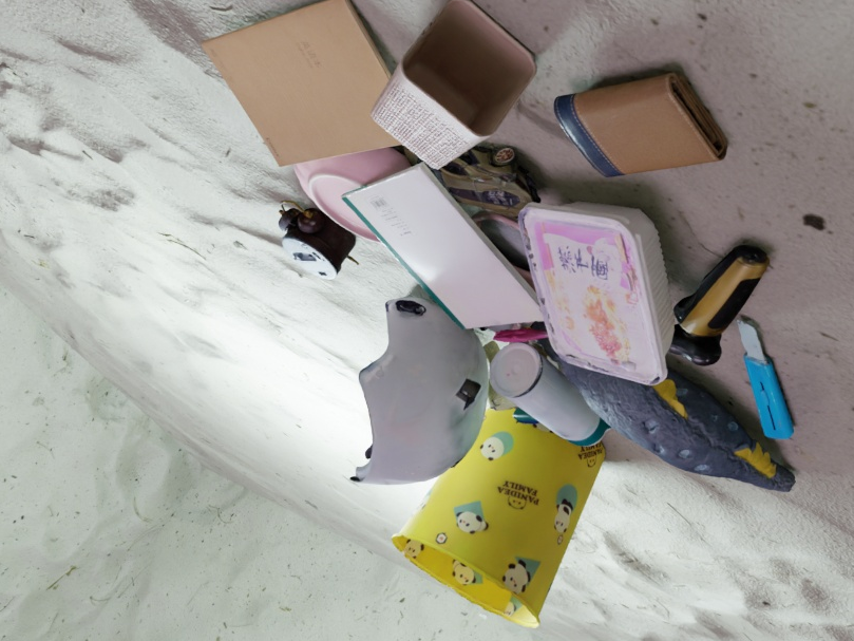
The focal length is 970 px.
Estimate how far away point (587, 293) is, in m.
0.861
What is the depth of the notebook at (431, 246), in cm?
100.4
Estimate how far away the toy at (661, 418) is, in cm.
108.5
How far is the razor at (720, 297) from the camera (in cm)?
87.3
